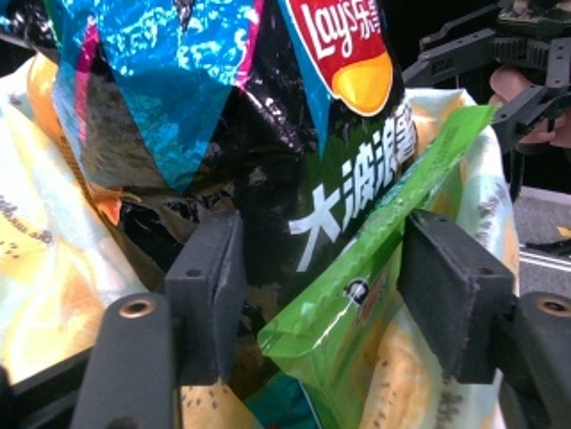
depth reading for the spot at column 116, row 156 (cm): 10.2
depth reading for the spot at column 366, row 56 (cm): 11.2
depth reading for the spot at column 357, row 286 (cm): 8.3
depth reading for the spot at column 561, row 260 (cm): 126.4
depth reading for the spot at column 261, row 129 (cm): 8.6
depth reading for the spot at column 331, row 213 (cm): 9.4
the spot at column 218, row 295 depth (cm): 7.1
